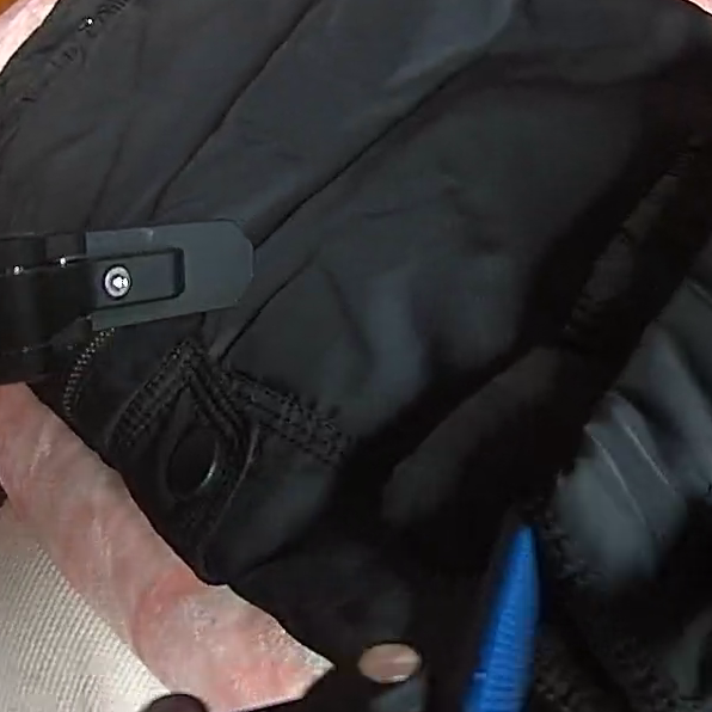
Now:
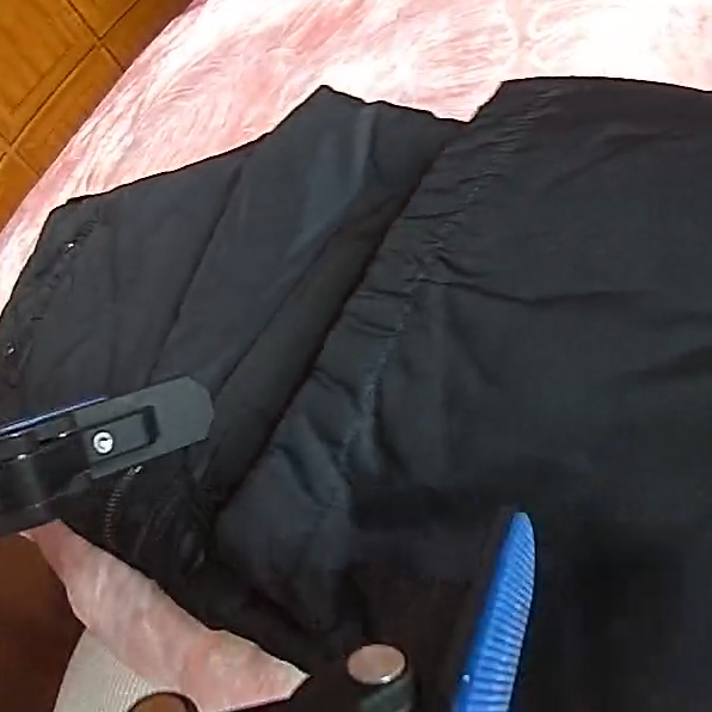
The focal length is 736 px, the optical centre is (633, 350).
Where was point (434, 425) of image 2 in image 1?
[658, 376]
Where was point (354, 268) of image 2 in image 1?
[492, 118]
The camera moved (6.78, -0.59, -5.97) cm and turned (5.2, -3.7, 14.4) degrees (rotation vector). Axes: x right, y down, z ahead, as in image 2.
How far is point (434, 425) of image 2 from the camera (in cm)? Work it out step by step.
Match in image 1: (658, 376)
Lens distortion: small
Corrected for the turn = (658, 376) rotated by (-5.2, 3.7, -14.4) degrees = (720, 430)
Disparity in x = 720 - 434 = 286 px
Pixels from centre = 720 - 633 = 87 px
Depth = (focal length · move right - pixels from centre · move ahead) / disparity = (736 · 6.78 - 87 · (-5.97)) / 286 = (4990.08 - (-519.39)) / 286 = 5509.47 / 286 = 19.3 cm
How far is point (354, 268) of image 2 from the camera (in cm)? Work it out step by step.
Match in image 1: (492, 118)
Lens distortion: too large to triangulate
Estimated depth ≈ 26.9 cm
